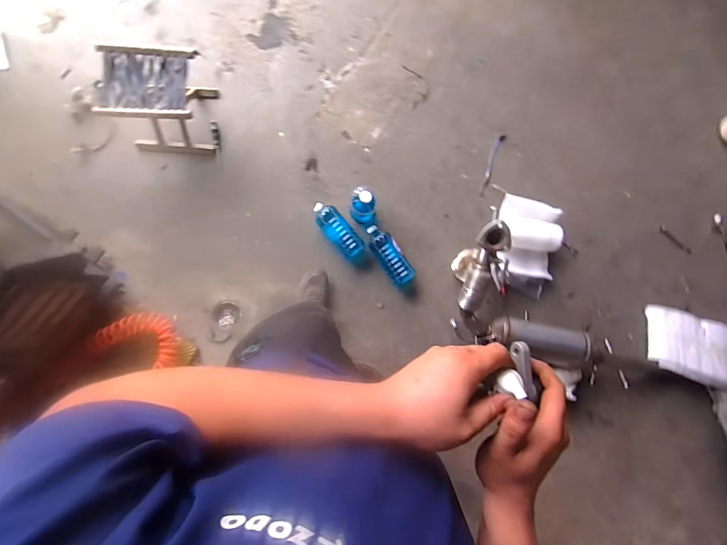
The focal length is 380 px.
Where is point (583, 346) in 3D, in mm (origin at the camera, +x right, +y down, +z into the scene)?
(785, 265, 1355)

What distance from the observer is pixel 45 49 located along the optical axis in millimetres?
1369

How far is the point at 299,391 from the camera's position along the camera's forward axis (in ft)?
1.169

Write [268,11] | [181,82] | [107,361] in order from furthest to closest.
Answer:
[268,11] > [107,361] > [181,82]

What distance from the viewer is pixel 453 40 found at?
155.9 centimetres

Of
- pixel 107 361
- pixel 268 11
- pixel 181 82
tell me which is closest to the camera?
pixel 181 82

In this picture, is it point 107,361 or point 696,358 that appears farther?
point 696,358

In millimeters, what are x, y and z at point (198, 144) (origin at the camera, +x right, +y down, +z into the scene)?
(-611, -473, 1404)

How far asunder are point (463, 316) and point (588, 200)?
2.278ft

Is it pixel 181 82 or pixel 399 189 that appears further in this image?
pixel 399 189

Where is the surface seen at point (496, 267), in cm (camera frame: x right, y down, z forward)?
(47.7, -1.7, 136.5)

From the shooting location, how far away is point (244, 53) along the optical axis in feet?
4.780

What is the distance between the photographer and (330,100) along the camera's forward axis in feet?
4.830

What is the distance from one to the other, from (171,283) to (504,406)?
54.18 inches

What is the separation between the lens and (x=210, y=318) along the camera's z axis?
1.433m

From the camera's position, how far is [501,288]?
1.357m

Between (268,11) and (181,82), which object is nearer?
(181,82)

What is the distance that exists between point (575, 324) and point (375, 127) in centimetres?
111.0

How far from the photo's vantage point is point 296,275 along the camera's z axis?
4.796ft

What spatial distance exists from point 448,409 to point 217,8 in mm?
1712

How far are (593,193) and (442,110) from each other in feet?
2.241

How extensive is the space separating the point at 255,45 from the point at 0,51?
0.880 meters

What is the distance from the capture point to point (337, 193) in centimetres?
146.4
